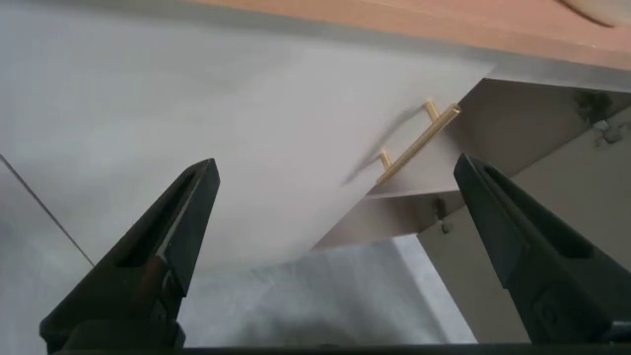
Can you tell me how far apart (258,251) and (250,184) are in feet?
0.989

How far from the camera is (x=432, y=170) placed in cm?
67.4

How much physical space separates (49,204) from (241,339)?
606 millimetres

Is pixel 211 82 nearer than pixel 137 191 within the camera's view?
Yes

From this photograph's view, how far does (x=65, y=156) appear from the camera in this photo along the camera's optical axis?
0.215m

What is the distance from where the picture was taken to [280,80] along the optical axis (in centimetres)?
20.7

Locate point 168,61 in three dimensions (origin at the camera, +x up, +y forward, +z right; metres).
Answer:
(0.064, 0.171, -0.079)

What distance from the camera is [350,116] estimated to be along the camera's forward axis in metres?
0.273

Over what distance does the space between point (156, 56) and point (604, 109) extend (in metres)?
0.685

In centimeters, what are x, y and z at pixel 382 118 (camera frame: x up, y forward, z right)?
(5.6, 29.2, 6.2)

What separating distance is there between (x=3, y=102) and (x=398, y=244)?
3.327 feet

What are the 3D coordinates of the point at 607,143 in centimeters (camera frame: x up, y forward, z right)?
(6.1, 53.2, 49.7)

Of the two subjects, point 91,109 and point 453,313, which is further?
point 453,313

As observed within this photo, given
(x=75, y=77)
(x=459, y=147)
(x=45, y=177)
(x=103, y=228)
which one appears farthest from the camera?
(x=459, y=147)

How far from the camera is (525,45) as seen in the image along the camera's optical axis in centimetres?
24.2

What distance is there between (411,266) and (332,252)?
10.67 inches

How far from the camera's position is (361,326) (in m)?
0.864

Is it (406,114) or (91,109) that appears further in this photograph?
(406,114)

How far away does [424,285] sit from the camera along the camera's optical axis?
995 millimetres

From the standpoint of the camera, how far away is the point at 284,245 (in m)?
0.613

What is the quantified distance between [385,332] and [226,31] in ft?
2.973

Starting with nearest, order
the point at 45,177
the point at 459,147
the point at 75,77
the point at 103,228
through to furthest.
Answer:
the point at 75,77
the point at 45,177
the point at 103,228
the point at 459,147

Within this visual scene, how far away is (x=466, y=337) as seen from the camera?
3.142 ft
